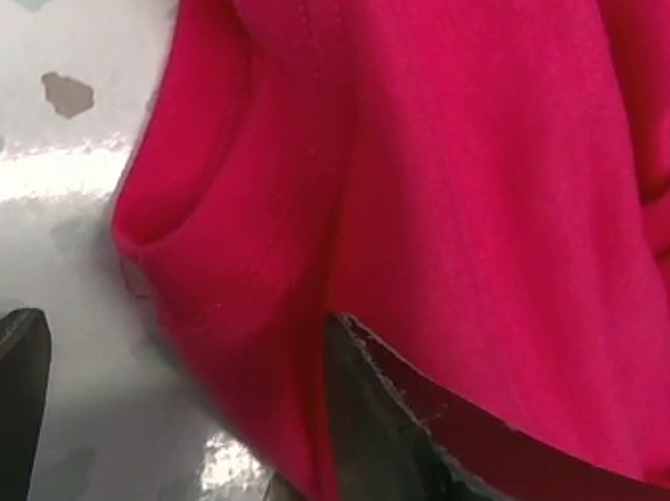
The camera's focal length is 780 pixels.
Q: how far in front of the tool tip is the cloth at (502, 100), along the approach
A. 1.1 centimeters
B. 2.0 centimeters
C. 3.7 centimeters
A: C
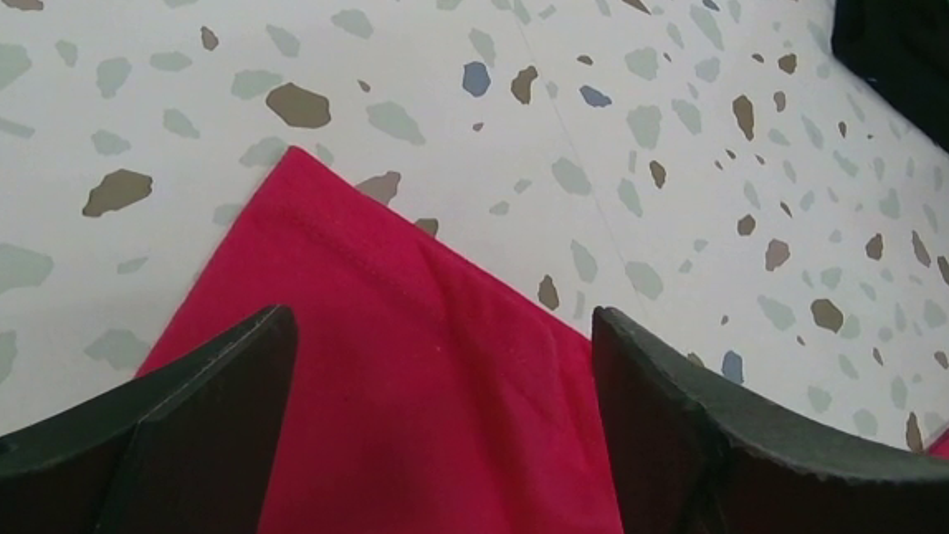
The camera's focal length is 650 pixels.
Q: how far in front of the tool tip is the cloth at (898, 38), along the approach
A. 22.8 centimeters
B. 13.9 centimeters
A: A
